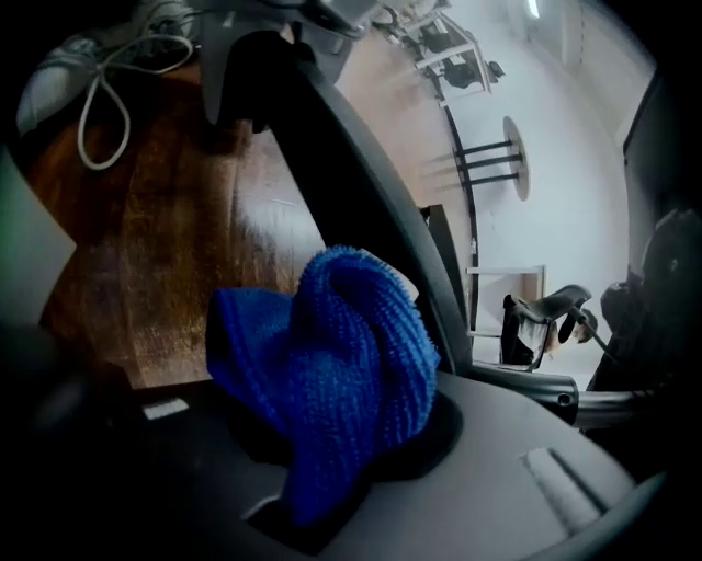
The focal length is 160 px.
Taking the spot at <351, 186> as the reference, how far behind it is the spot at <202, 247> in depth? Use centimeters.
4.8 centimeters

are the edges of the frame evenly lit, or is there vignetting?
There's heavy vignetting, with the corners going fully black.

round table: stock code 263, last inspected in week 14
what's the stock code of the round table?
263

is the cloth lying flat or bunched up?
It's bunched up and folded over on itself.

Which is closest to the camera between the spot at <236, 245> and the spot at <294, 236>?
the spot at <236, 245>

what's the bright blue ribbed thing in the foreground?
It looks like a textured blue cloth, probably a cleaning towel.

